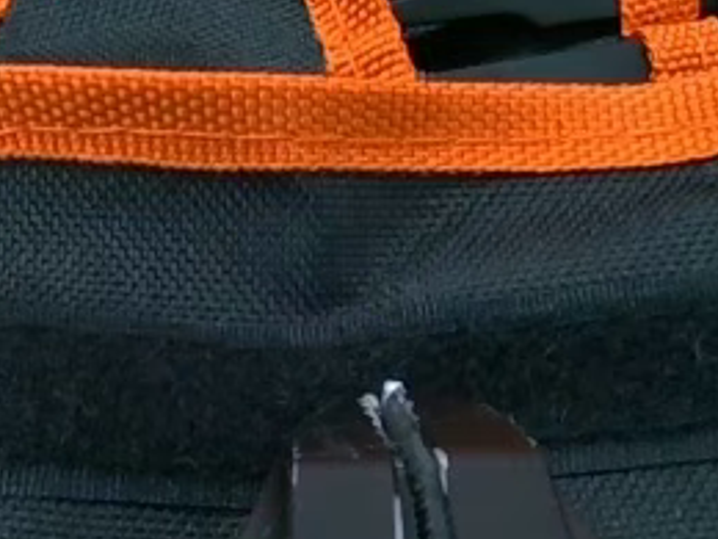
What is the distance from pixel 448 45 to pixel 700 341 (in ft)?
0.162

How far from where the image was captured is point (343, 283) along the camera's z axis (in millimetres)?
111

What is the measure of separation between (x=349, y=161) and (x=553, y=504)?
0.051 meters

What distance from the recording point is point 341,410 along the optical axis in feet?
0.325

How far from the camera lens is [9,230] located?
0.344ft

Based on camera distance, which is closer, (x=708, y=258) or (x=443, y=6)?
(x=708, y=258)

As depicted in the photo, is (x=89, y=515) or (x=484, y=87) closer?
(x=89, y=515)

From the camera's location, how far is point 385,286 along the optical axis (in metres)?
0.110

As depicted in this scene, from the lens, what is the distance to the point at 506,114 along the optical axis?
0.391 feet

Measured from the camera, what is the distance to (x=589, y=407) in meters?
0.104

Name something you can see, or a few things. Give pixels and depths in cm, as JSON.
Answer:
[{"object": "tool roll", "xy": [559, 291], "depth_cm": 10.8}]

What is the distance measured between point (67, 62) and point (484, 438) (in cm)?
7.2

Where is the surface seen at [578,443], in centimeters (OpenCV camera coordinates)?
(2.1, 1.7, 10.3)

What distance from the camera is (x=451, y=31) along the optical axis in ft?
0.442

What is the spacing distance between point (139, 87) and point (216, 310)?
0.94 inches

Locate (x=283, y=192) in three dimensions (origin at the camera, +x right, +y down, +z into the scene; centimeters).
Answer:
(-0.8, -0.8, 11.3)

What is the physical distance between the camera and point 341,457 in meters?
0.081
